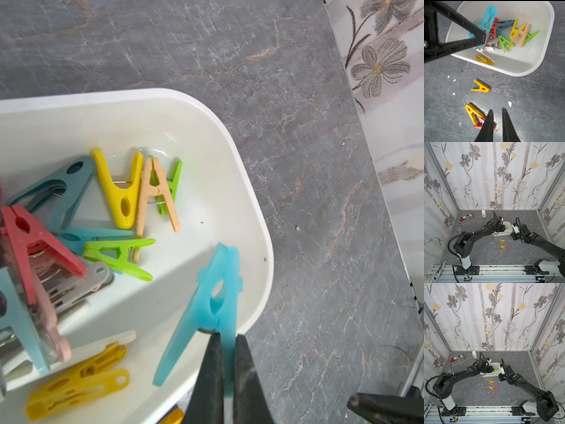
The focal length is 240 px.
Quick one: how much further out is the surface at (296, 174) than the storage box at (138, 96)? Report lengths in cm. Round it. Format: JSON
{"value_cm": 17}
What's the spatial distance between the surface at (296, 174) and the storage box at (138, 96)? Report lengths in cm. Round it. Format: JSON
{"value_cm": 24}
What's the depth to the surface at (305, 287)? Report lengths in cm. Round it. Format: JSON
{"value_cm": 29}
